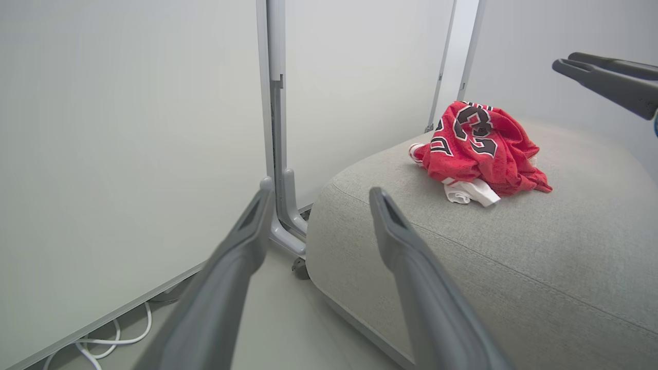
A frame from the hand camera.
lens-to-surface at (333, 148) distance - 873 millimeters
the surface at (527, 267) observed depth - 276 millimeters
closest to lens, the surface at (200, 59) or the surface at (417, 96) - the surface at (200, 59)
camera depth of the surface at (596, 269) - 257 millimeters
